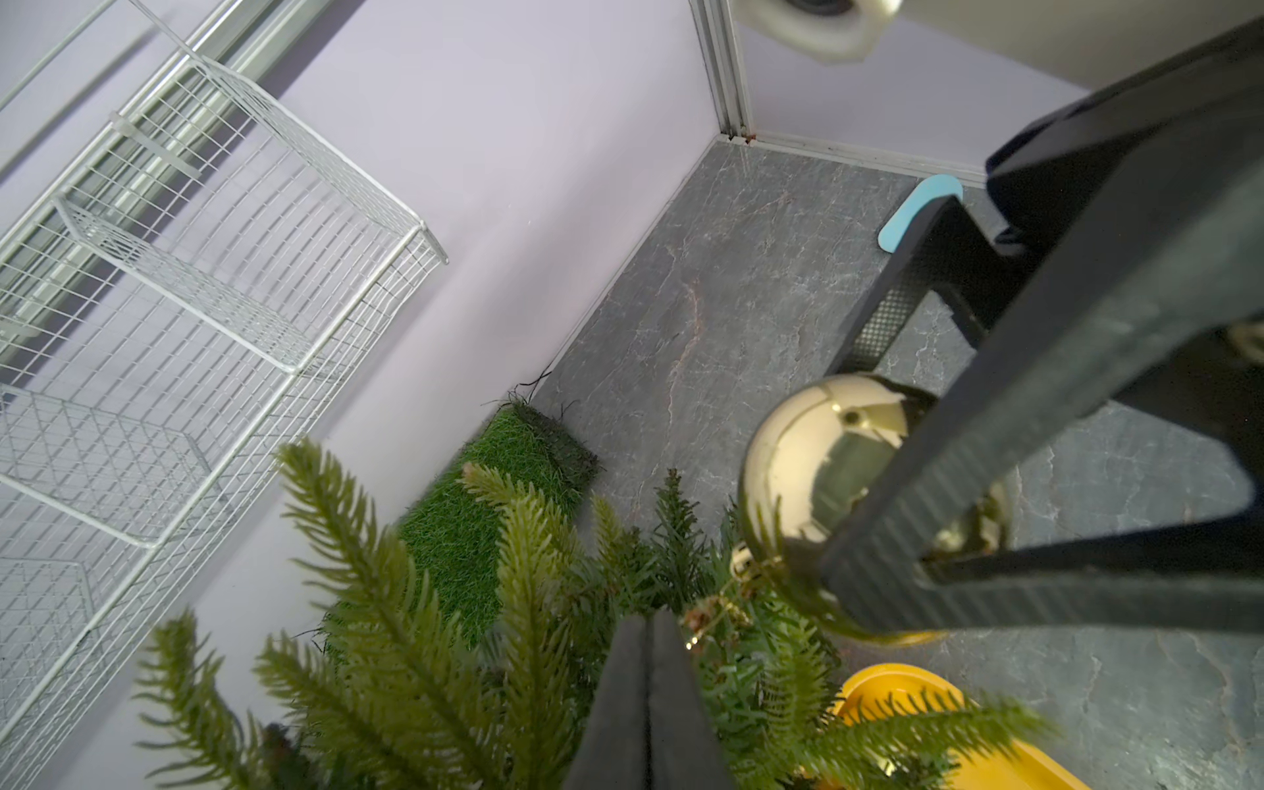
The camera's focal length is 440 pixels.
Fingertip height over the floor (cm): 33.3
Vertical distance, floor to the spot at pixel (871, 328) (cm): 31.9
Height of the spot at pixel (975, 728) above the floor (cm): 27.5
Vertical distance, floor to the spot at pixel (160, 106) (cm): 38.9
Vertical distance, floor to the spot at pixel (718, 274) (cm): 0.0
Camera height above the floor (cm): 43.3
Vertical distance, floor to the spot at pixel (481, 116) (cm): 24.4
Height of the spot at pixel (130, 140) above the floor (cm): 38.7
